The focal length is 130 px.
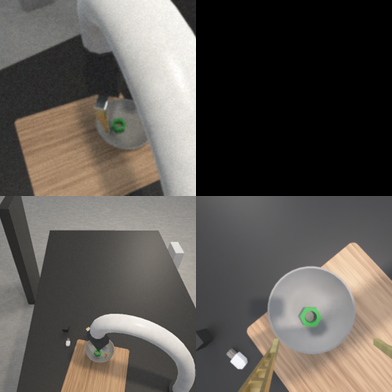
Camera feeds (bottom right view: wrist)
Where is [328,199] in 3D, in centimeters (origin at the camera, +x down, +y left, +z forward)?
(-18.2, -6.8, 24.2)

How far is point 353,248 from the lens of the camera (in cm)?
23.0

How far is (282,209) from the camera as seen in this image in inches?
9.95

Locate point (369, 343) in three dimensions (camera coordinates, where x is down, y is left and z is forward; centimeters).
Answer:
(8.7, -13.2, 21.8)

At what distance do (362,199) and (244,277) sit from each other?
0.270 meters

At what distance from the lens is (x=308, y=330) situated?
0.227 m

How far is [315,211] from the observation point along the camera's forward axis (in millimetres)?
244

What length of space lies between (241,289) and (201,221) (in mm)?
175

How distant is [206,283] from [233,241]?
4.12 inches

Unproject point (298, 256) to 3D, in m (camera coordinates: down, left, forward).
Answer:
(-0.072, -0.009, 0.243)

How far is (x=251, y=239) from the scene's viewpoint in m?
0.257

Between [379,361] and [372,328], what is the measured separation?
2.22 inches

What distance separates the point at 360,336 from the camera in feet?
0.723

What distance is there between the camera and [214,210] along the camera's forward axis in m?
0.272

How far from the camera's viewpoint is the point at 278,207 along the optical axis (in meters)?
0.254

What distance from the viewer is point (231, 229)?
0.265 m

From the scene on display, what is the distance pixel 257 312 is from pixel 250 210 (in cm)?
20.9
